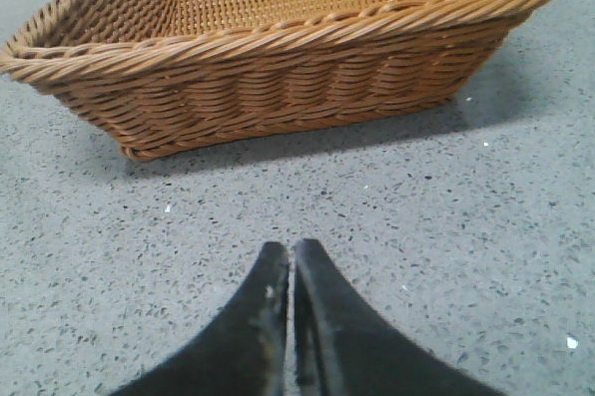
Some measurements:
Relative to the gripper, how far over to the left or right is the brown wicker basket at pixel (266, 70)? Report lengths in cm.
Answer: It's 0.7 cm to the left.
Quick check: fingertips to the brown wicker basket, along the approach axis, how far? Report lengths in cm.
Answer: About 10.6 cm along the axis.
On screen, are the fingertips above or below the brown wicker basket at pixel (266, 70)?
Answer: The fingertips appear below the brown wicker basket at pixel (266, 70) in the image.
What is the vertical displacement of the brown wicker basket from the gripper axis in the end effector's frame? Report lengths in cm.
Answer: 3.5 cm up.
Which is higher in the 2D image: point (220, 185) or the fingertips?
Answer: In the 2D image, point (220, 185) appears higher than the fingertips.
